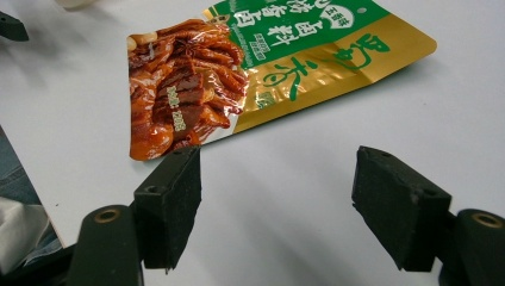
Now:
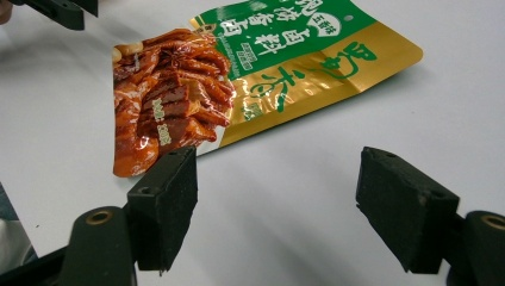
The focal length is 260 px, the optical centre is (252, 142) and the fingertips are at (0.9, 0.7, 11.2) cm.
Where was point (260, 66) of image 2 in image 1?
[273, 56]
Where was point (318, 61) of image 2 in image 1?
[331, 52]
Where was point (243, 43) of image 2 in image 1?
[256, 34]
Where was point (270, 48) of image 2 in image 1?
[283, 39]
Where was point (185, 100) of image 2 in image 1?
[199, 88]
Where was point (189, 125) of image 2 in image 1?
[204, 112]
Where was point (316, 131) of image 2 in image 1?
[328, 120]
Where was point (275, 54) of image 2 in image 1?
[288, 44]
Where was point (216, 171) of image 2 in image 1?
[226, 159]
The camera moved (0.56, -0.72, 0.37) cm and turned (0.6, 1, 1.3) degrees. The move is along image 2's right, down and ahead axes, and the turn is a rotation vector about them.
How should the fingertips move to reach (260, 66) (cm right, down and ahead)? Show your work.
Same point in image 1: (273, 56)
Lens distortion: small
With the camera's turn undone = (273, 56) rotated by (-0.6, -1, -1.3) degrees = (266, 59)
Shift in y = 59 - 66 = -7 px, too small to triangulate
Estimated depth ~ 21.6 cm
Right of the camera = (x - centre x) * depth / focal length = (260 - 252) * 21.6 / 260 = 0.7 cm
Down from the camera = (y - centre y) * depth / focal length = (66 - 142) * 21.6 / 260 = -6.3 cm
Offset = (right, down, depth) - fingertips = (0.7, -6.3, 21.6) - (0.9, 0.7, 11.2) = (-0.2, -7.0, 10.4) cm
Is that point where the fingertips would close? no
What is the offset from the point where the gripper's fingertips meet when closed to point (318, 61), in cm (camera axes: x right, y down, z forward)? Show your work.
Same point in image 1: (331, 52)
Lens distortion: small
With the camera's turn undone = (331, 52) rotated by (-0.6, -1, -1.3) degrees = (324, 54)
Shift in y = 54 - 61 = -7 px, too small to triangulate
Estimated depth ~ 21.1 cm
Right of the camera = (x - centre x) * depth / focal length = (318 - 252) * 21.1 / 260 = 5.4 cm
Down from the camera = (y - centre y) * depth / focal length = (61 - 142) * 21.1 / 260 = -6.6 cm
Offset = (right, down, depth) - fingertips = (5.4, -6.6, 21.1) - (0.9, 0.7, 11.2) = (4.5, -7.3, 9.9) cm
Is that point where the fingertips would close? no
